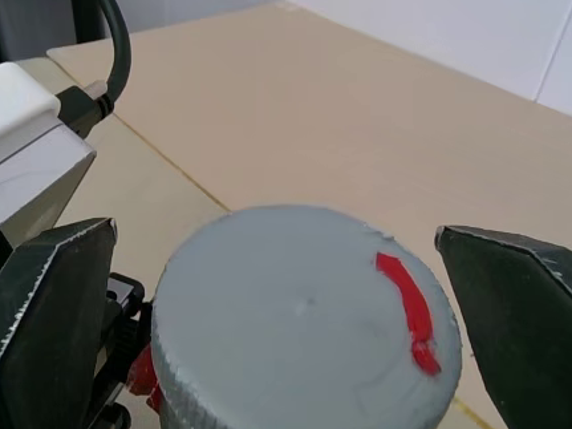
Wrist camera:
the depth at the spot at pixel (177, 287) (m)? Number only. 0.069
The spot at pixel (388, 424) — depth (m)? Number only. 0.068
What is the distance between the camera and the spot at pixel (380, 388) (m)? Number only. 0.071
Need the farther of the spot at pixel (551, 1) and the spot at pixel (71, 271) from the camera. spot at pixel (551, 1)
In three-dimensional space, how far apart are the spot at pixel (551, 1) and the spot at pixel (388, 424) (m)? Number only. 0.594
